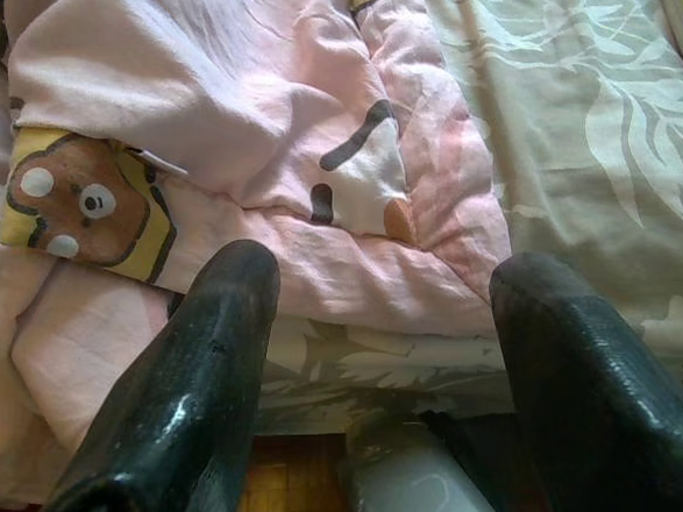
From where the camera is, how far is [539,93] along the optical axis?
24.5 cm

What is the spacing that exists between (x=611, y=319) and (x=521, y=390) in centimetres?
2.5

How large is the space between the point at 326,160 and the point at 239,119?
0.047 m

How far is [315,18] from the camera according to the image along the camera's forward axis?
238 mm

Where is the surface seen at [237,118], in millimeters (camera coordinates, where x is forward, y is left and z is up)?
(185, 41, 55)

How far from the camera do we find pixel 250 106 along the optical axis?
197mm

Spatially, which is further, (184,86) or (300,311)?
(300,311)

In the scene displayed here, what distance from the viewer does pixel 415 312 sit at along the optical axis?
21.5 cm

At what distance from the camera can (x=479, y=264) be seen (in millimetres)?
212

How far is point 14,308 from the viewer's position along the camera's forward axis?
0.164 m

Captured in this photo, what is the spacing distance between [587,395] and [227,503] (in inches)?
2.07

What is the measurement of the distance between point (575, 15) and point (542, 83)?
0.058 meters

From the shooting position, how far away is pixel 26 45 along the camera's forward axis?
0.524 feet

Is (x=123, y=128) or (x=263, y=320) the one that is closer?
(x=263, y=320)

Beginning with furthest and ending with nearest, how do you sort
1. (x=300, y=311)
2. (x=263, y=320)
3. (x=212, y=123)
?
(x=300, y=311) > (x=212, y=123) > (x=263, y=320)

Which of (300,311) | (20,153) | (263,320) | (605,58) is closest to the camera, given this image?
(263,320)

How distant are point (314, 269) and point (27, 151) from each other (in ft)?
0.372

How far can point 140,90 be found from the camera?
6.44 inches

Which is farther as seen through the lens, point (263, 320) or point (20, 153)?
point (20, 153)

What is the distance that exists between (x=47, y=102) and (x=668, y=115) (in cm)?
28.4

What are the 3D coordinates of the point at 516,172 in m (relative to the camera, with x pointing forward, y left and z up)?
(0.229, -0.087, 0.042)

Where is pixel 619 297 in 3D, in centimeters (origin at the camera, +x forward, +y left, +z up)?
(23.1, -14.0, -2.1)

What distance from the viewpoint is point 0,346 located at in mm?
168
